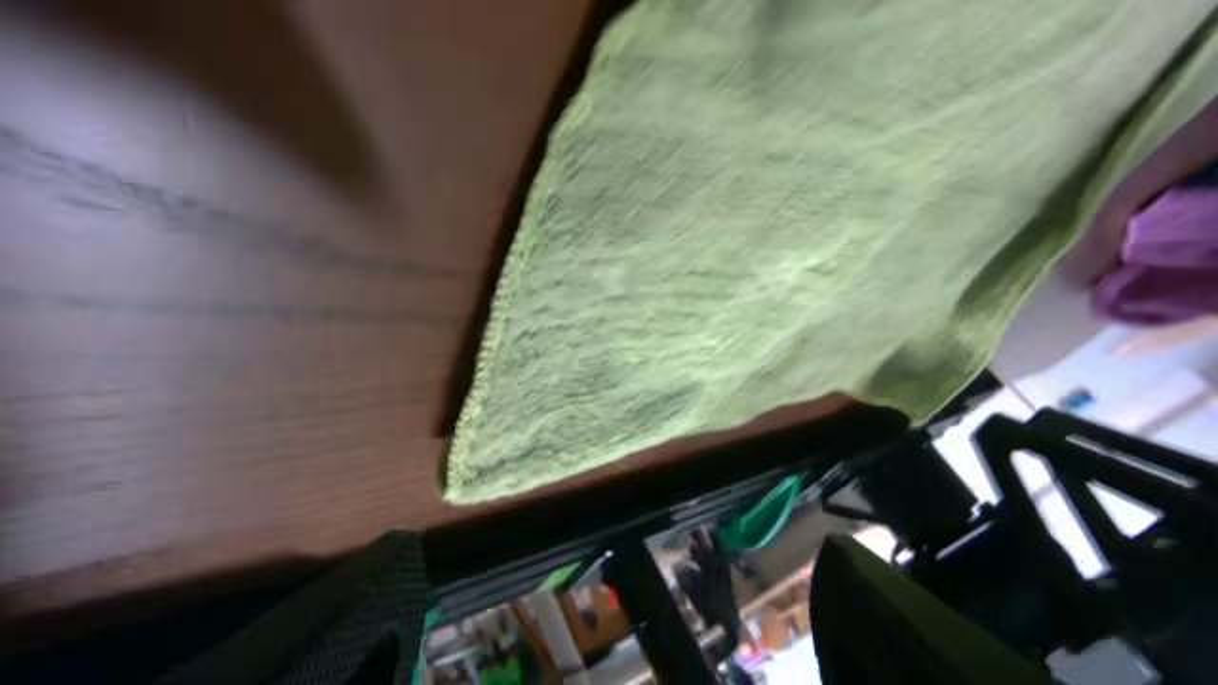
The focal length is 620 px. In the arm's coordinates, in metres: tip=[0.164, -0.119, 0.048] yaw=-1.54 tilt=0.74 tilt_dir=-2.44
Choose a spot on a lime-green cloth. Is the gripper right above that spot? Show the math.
Lime-green cloth: at (830, 168)
Going straight down, the gripper lands at: (451, 273)
Offset right in the picture ≈ 0.098 m
Offset up in the picture ≈ -0.009 m, after correcting for the viewing angle (in raw pixels, the point is above the landing spot)
Picture right, in the arm's axes = (cos(yaw), sin(yaw)) = (cos(-1.54), sin(-1.54)) = (0.031, -1.000)
Picture up, in the arm's axes = (-sin(yaw), cos(yaw)) = (1.000, 0.031)
Move = offset right × picture right + offset up × picture up = 0.098 × (0.031, -1.000) + (-0.009) × (1.000, 0.031) = (-0.006, -0.098) m
Goal = tip + move = (0.164, -0.119) + (-0.006, -0.098) = (0.158, -0.217) m
Length of the move = √((-0.006)² + (-0.098)²) = 0.098 m
Lined up (within 0.02 m)? 0.098 ≥ 0.02, so no
